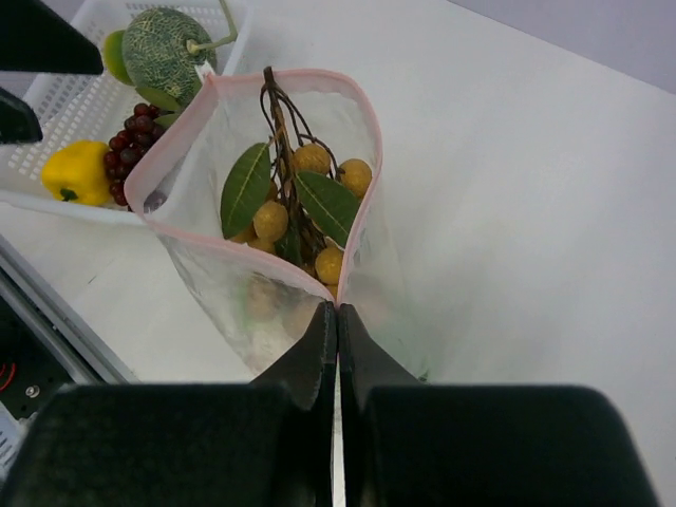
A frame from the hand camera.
- the surface at (369, 86) vs the surface at (64, 383) nearer: the surface at (64, 383)
- range to the surface at (615, 176): 20 inches
- the surface at (611, 61) distance from viewpoint: 22 inches
- distant one of the surface at (233, 61), the surface at (440, 32): the surface at (440, 32)
- estimated depth of the surface at (436, 136): 22 inches
- 3D distance between the surface at (369, 86) and the surface at (611, 61): 13 inches
- distance between the surface at (615, 176) and the surface at (436, 136): 9 inches
